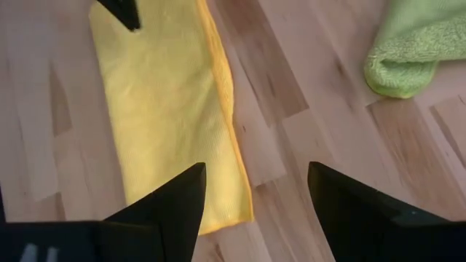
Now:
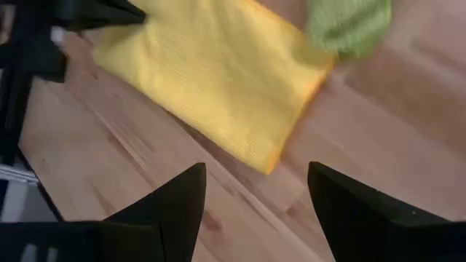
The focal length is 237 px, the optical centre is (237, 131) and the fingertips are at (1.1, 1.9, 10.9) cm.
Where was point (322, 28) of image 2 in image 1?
[388, 52]
